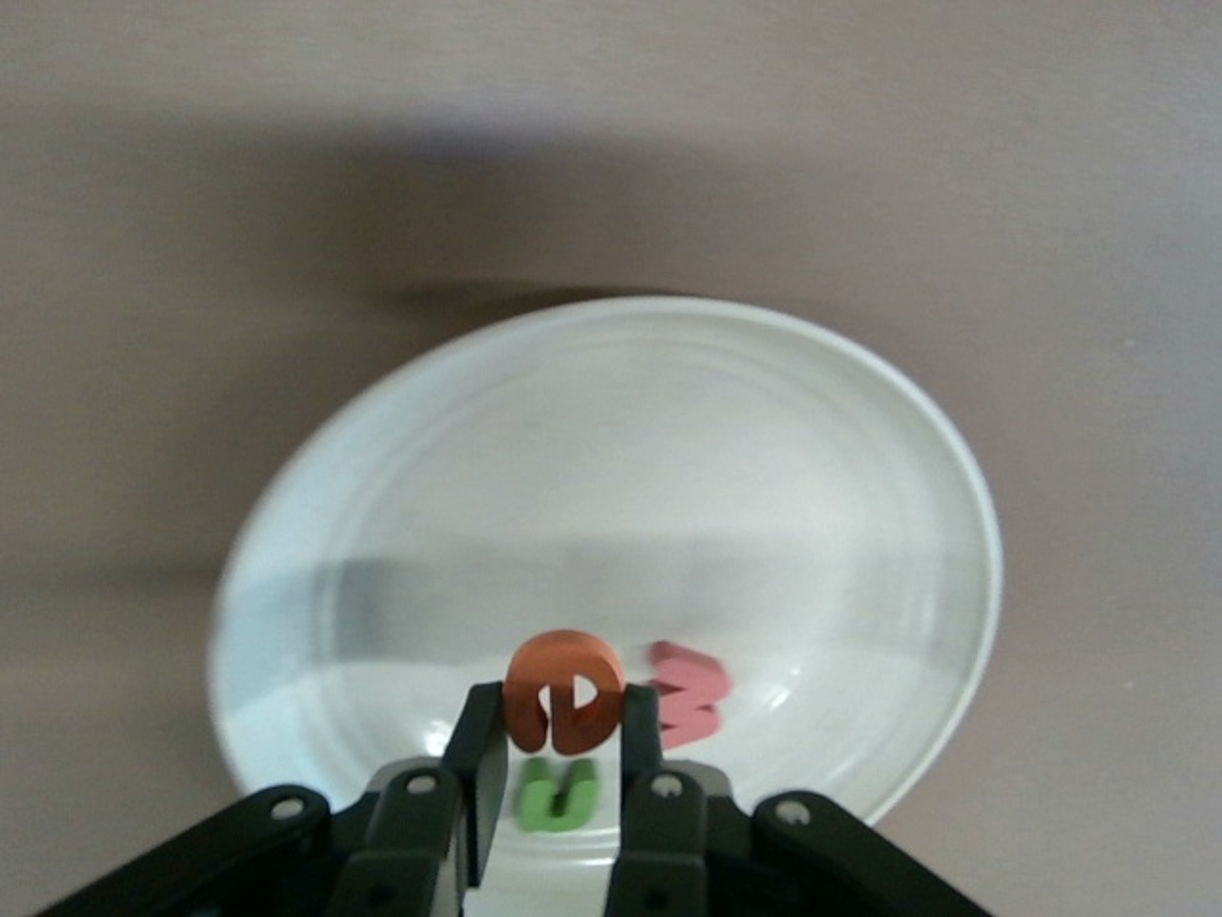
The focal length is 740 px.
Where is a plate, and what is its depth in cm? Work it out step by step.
Location: (707, 476)
Edge pixels: (236, 545), (1002, 564)
Size in the image = sqrt((1002 - 236)^2 + (564 - 545)^2) = 766 px
Real size: about 18.5 cm
Distance from the camera = focal length * real size / size in the image = 740 * 18.5 / 766 = 17.9 cm
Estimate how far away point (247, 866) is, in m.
0.098
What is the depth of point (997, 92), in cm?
16.8
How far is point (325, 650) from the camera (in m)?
0.188
